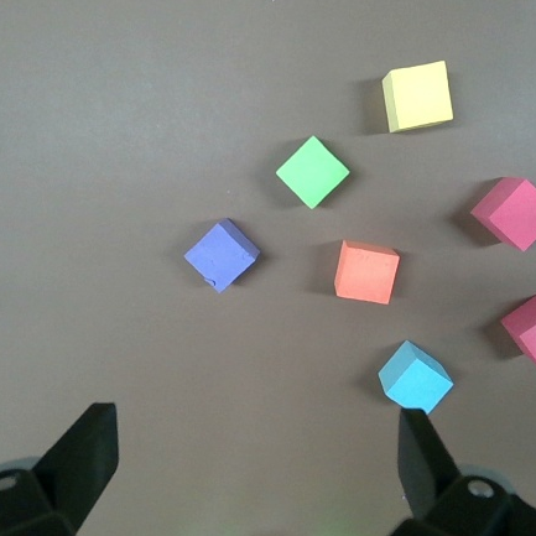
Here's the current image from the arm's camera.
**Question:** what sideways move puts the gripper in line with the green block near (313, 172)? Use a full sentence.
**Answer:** To be in line with the green block near (313, 172), the fingertips should slide 3.8 centimetres to the right.

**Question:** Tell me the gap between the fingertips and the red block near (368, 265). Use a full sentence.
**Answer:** The distance from the fingertips to the red block near (368, 265) is 41.3 centimetres.

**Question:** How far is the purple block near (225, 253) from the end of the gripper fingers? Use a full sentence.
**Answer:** The gap between the jaw tips and the purple block near (225, 253) is about 40.9 centimetres.

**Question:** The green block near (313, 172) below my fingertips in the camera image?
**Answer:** No.

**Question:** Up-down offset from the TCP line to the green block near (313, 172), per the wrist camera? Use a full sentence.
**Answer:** From the hand camera's perspective, the green block near (313, 172) is offset from the gripper centerline by 11.8 centimetres up.

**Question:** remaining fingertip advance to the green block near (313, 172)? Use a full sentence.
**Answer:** Along where the gripper points, the separation between its tips and the green block near (313, 172) is 38.9 centimetres.

